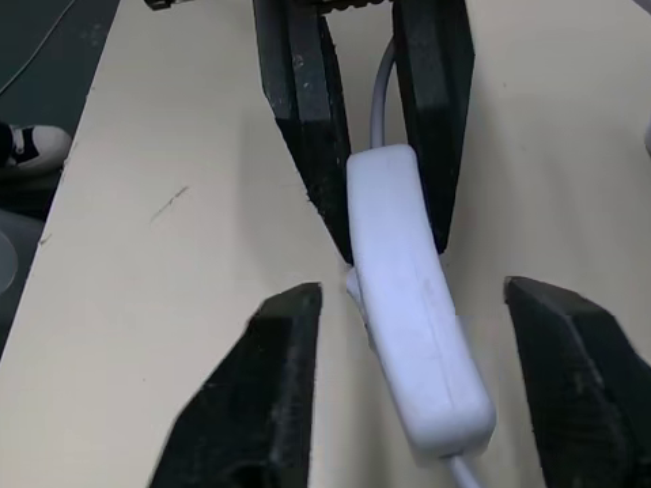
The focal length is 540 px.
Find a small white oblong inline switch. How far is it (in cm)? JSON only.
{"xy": [445, 407], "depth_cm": 7.9}
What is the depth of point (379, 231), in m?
0.094
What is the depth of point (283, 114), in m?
0.110
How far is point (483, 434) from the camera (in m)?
0.078
